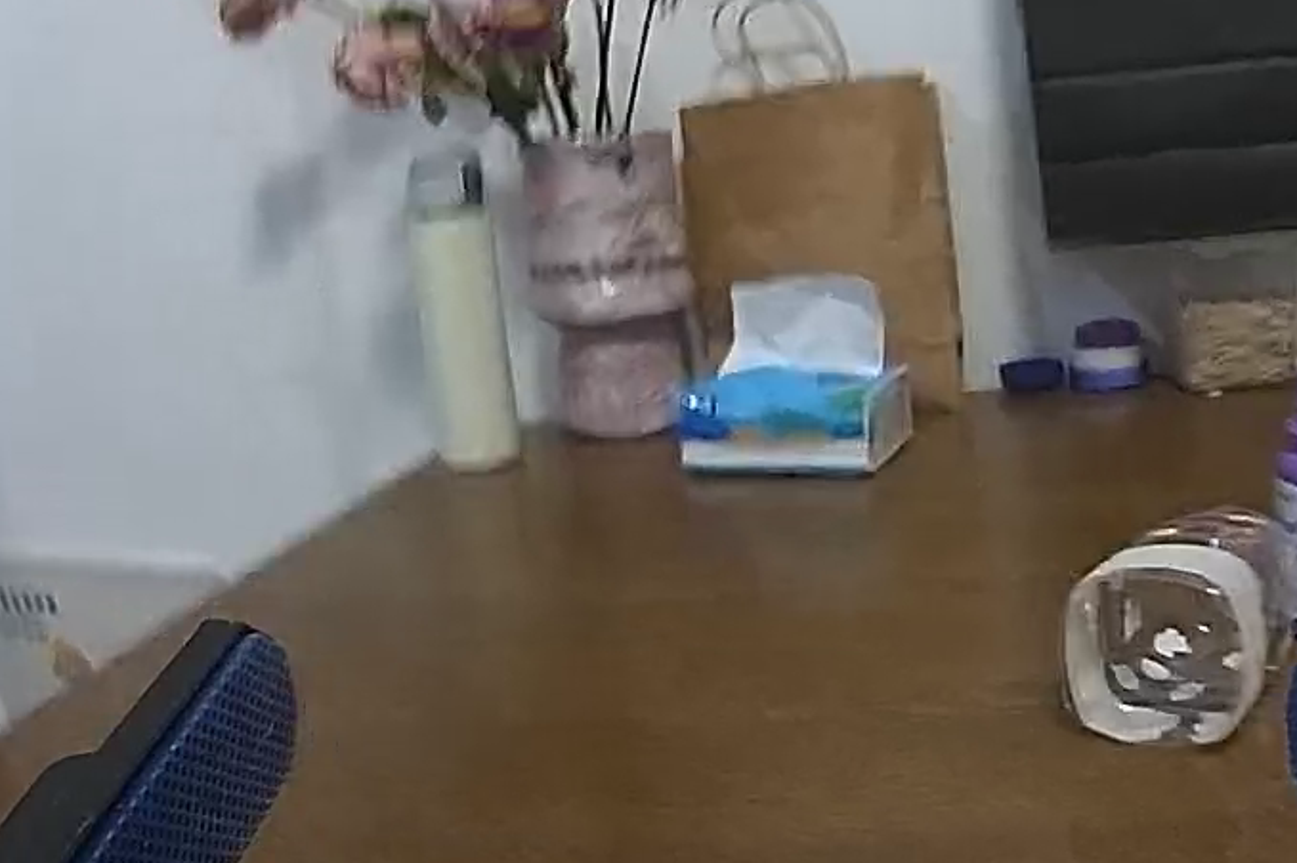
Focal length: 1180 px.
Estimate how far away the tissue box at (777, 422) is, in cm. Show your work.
Physical span: about 15.5 cm
Endpoints: (678, 425), (911, 419)
Span in the image = sqrt((911 - 678)^2 + (425 - 419)^2) = 233 px
Distance from the camera = focal length * physical span / span in the image = 1180 * 15.5 / 233 = 78.5 cm
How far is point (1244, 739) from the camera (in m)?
0.356
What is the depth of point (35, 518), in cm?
116.7
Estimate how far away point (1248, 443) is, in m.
0.719
